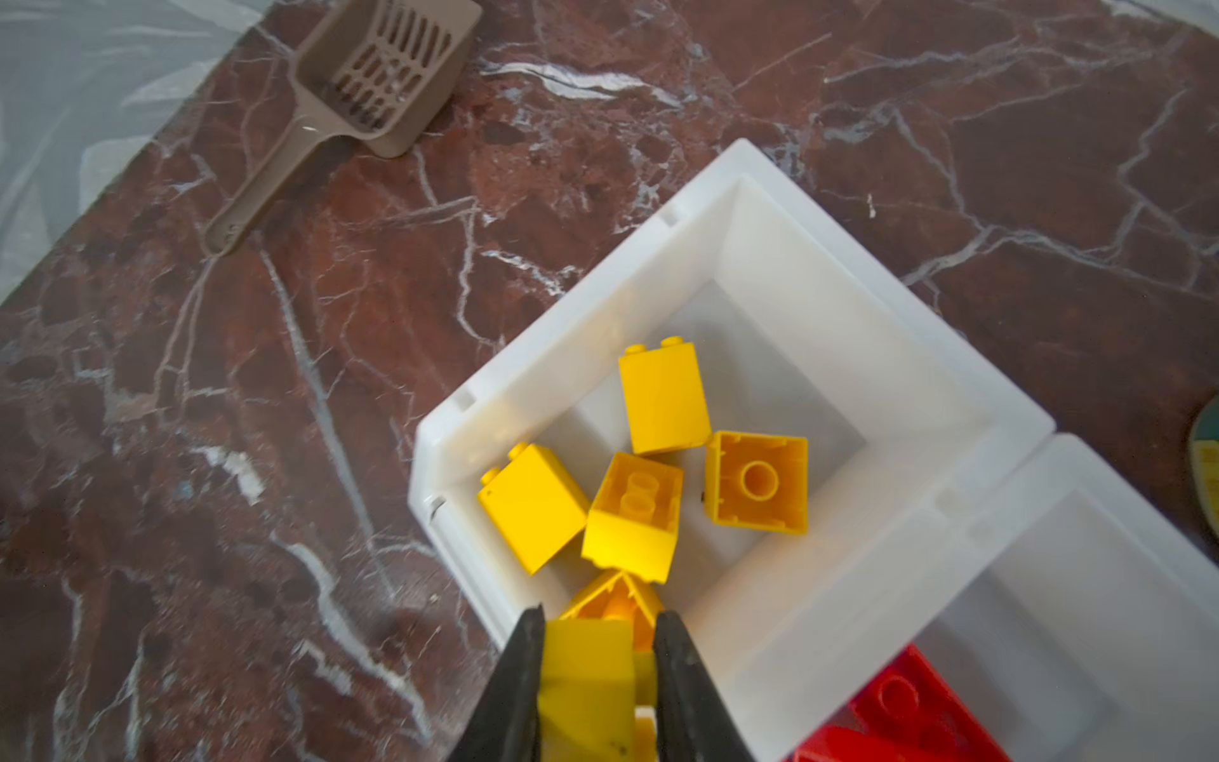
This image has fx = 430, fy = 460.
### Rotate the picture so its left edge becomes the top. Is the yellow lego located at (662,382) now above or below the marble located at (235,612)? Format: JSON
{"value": "below"}

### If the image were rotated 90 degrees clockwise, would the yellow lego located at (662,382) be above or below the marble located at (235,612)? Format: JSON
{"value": "below"}

